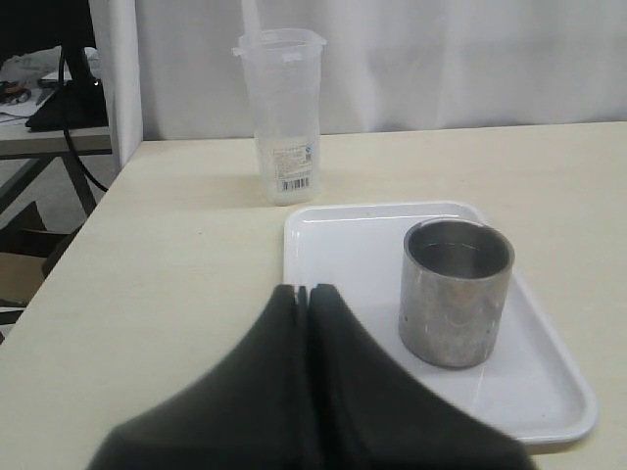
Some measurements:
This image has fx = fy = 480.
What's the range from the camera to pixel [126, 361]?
352 mm from the camera.
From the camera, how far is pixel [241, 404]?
Close to 64 mm.
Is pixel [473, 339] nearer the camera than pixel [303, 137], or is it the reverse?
pixel [473, 339]
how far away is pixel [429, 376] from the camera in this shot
Roughly 327 mm from the viewpoint.
